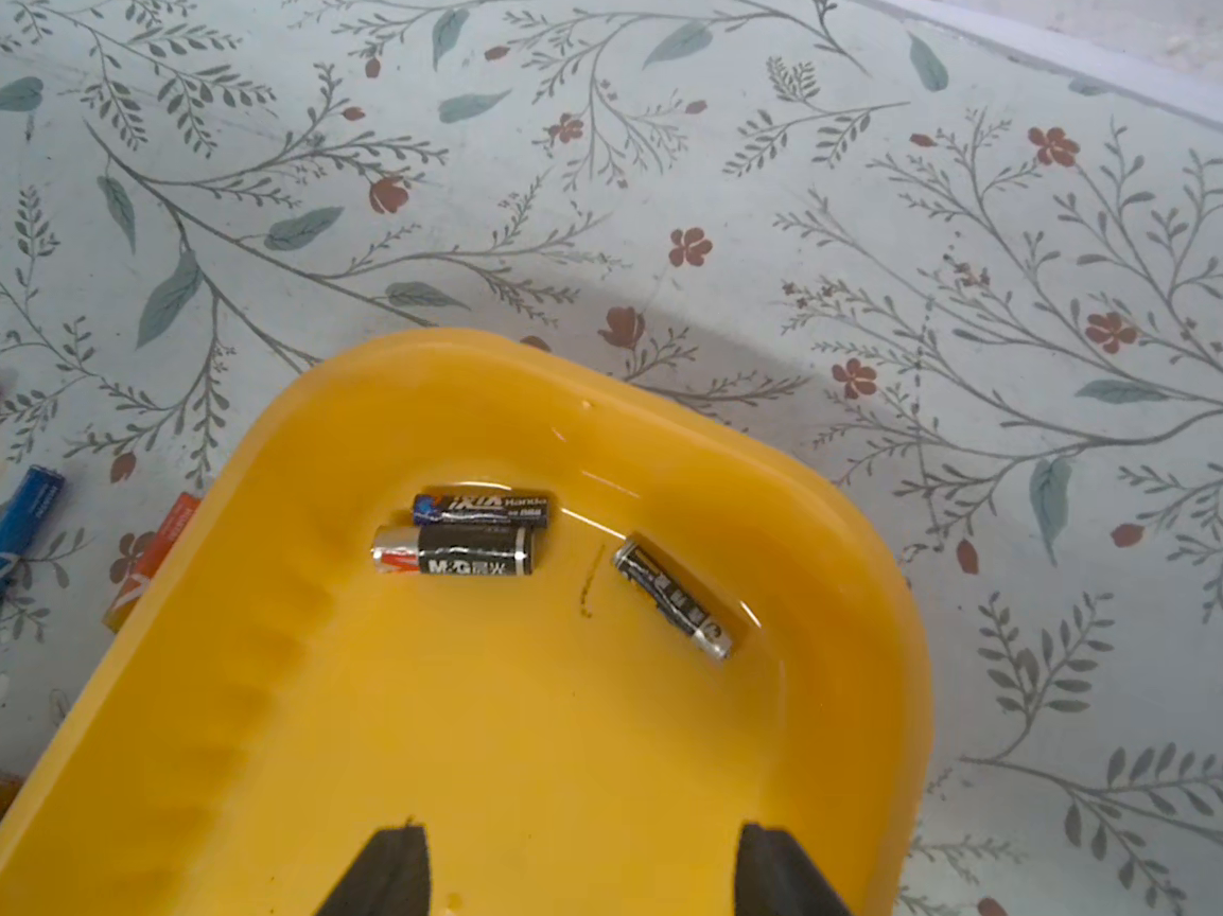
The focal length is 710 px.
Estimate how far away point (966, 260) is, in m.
0.260
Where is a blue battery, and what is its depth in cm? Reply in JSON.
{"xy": [4, 550], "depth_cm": 22.6}
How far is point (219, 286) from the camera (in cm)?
26.8
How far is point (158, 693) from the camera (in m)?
0.164
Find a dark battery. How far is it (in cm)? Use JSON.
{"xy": [492, 506], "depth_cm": 22.0}
